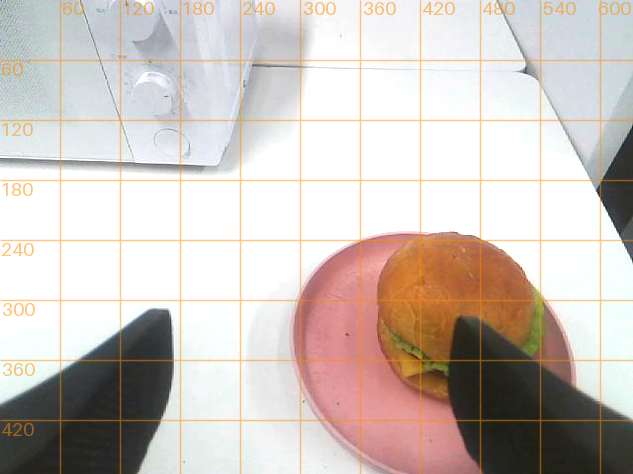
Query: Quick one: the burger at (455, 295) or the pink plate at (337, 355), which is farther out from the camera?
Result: the pink plate
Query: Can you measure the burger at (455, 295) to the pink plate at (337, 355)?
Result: 4.7 in
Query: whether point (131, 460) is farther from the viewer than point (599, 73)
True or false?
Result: false
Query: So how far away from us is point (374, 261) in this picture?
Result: 17.1 in
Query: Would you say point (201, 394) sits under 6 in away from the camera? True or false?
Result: false
